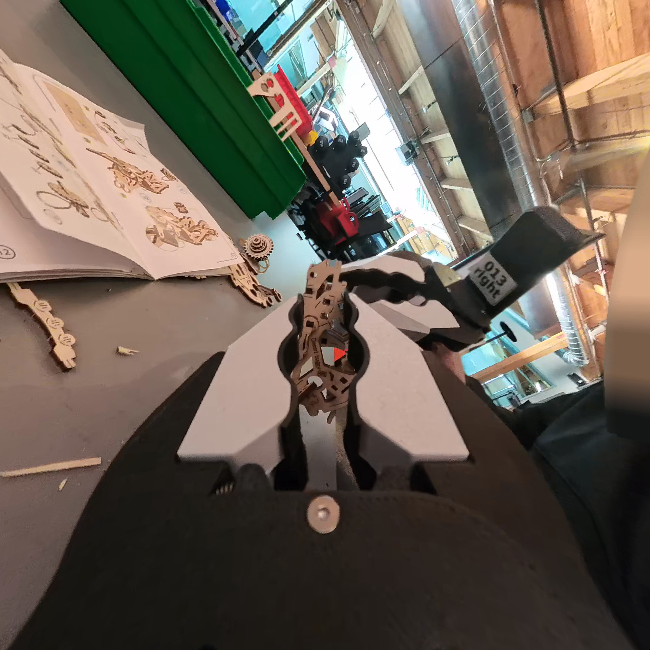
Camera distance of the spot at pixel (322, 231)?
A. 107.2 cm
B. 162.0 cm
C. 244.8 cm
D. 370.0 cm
C. 244.8 cm
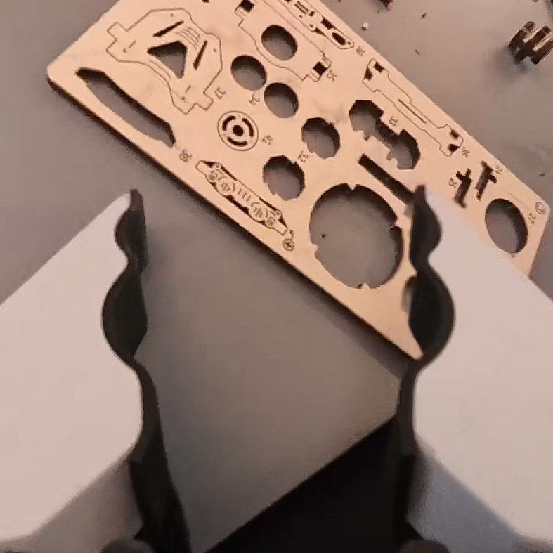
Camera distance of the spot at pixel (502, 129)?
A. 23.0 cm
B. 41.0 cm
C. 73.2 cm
A. 23.0 cm
